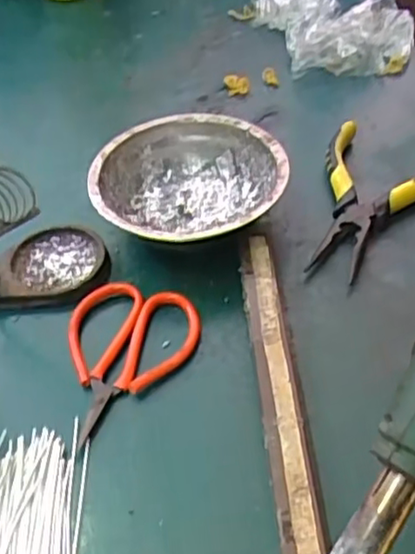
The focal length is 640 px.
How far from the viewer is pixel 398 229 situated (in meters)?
0.433

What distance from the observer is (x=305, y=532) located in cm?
28.4

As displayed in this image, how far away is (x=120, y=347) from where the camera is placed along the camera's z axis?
37.9 cm

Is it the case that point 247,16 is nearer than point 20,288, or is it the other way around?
point 20,288

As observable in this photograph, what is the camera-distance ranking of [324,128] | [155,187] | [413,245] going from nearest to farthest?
1. [413,245]
2. [155,187]
3. [324,128]

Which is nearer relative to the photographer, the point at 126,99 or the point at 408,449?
the point at 408,449

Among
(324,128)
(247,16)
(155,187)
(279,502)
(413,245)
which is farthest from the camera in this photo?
(247,16)

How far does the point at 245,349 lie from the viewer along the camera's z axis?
38.7 centimetres

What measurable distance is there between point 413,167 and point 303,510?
0.938 ft

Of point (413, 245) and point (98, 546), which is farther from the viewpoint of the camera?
point (413, 245)

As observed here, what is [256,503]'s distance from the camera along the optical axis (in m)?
0.311

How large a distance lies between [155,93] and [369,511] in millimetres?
431

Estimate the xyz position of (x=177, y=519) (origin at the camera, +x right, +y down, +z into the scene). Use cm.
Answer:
(-1.5, 12.0, 30.6)

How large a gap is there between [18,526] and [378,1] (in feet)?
1.568

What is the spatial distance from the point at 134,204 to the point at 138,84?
0.497ft

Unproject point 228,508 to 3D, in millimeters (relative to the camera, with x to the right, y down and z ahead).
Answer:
(11, 115, 310)

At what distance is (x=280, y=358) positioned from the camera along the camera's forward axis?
0.353 m

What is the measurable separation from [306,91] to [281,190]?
16.9 cm

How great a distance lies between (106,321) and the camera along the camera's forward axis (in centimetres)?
40.8

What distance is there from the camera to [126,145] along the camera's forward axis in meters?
0.461

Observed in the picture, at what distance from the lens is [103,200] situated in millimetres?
424

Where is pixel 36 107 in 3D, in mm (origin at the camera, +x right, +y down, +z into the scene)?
(-144, -140, 561)

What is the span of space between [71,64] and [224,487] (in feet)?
1.340
